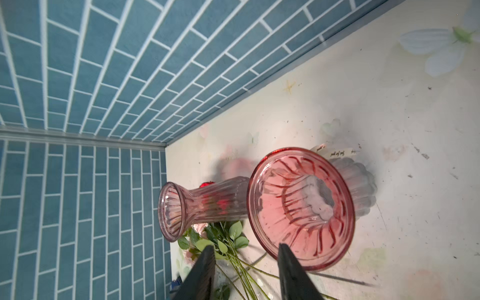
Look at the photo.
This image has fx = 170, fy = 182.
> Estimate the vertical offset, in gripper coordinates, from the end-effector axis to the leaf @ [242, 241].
In the gripper frame, the vertical correction needed to align with the leaf @ [242, 241] is 30.3 centimeters down.
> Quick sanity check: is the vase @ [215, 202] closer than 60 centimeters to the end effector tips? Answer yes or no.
Yes.
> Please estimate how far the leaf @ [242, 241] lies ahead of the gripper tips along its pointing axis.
Projected onto the approach axis, the distance from the fingertips to the leaf @ [242, 241] comes to 24.6 centimeters.
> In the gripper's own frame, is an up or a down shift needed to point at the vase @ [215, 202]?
For pointing at the vase @ [215, 202], the required vertical shift in gripper coordinates is down.
